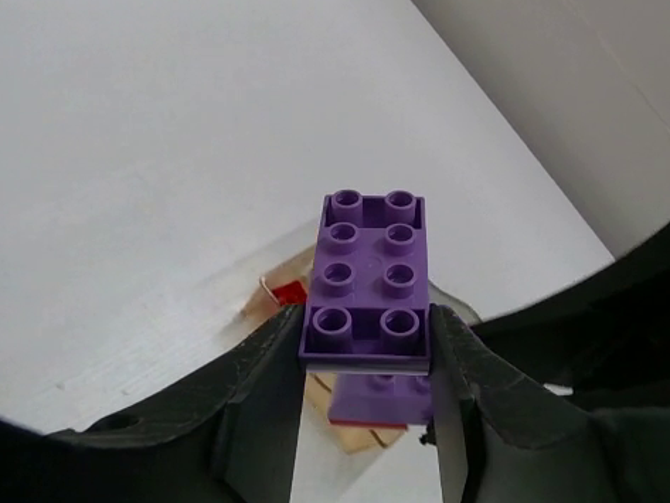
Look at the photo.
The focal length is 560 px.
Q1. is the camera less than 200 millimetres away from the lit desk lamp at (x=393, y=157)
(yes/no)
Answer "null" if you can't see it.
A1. null

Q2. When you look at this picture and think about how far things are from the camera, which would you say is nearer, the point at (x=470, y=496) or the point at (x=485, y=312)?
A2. the point at (x=470, y=496)

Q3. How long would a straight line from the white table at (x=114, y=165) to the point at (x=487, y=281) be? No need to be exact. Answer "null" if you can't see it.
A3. 399 millimetres

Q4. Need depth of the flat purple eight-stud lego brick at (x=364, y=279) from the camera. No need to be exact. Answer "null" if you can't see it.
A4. 150 millimetres

